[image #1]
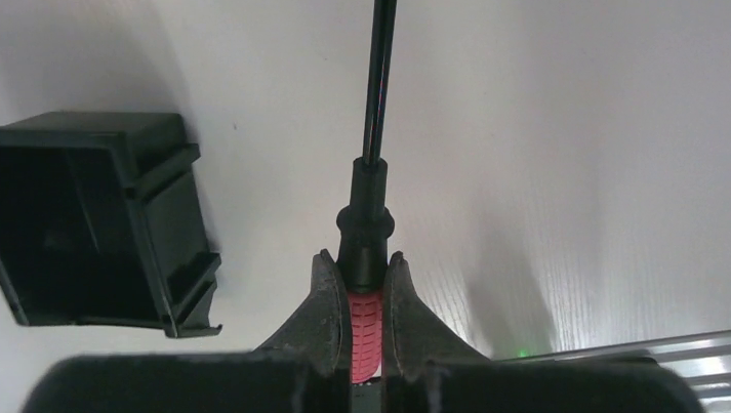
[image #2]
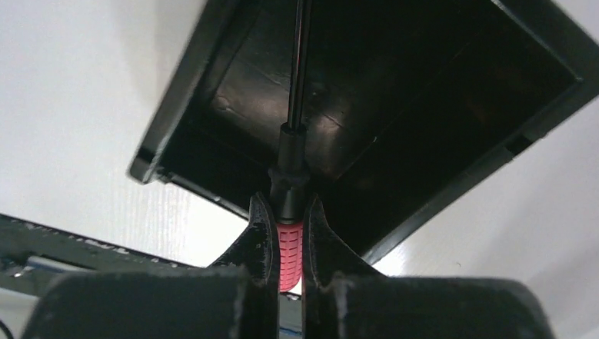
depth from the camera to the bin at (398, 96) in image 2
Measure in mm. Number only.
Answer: 189
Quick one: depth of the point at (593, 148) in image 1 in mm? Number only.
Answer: 279
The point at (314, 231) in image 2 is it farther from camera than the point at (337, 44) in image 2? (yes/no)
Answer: No.
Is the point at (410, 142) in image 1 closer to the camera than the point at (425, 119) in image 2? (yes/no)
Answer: No.
